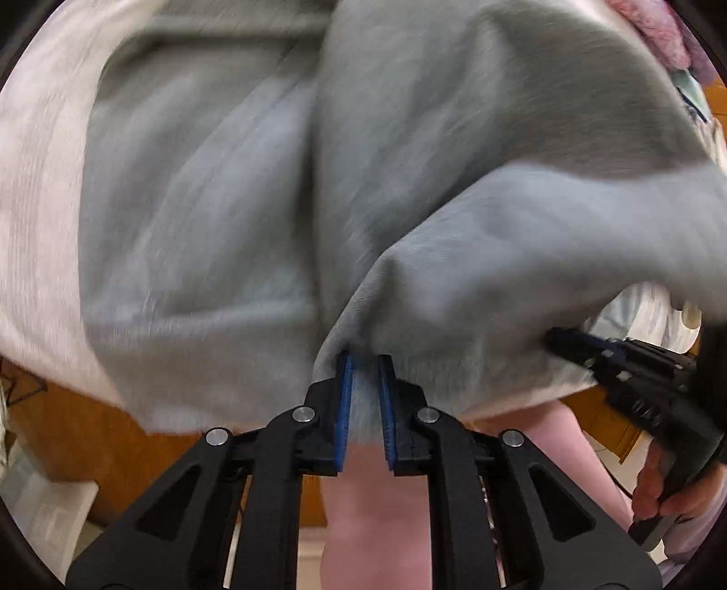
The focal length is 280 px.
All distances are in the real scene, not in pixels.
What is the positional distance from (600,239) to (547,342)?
50mm

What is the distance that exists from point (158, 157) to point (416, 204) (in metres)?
0.121

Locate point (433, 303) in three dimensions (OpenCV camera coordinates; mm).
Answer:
(25, 4, 97)

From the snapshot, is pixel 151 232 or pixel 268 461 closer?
pixel 268 461

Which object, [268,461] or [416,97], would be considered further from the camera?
[416,97]

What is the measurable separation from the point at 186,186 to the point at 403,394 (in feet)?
0.403

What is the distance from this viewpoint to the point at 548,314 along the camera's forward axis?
9.6 centimetres

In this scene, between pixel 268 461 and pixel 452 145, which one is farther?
pixel 452 145

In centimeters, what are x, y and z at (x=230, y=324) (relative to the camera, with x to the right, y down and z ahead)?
(-5.6, 1.4, 10.7)

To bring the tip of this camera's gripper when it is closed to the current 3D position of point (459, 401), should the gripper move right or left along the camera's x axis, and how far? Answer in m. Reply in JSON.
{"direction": "right", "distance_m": 0.041}

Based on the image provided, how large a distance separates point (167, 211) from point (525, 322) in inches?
6.34

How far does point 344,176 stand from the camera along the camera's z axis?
0.102 metres

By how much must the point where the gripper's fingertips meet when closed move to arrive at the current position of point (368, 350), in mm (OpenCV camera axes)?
(2, -12, -23)

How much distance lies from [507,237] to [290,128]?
9.7cm

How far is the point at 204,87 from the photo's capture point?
89 mm

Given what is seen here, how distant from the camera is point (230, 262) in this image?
4.14 inches

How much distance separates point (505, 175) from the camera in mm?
95

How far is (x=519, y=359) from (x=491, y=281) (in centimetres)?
4.5

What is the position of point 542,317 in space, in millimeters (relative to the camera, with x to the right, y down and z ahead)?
(73, 10, 97)

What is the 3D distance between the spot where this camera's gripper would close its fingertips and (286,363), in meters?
0.037

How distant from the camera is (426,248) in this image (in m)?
0.097

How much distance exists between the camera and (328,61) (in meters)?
0.085

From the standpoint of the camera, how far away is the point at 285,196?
105 mm

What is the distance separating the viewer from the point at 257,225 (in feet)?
0.344
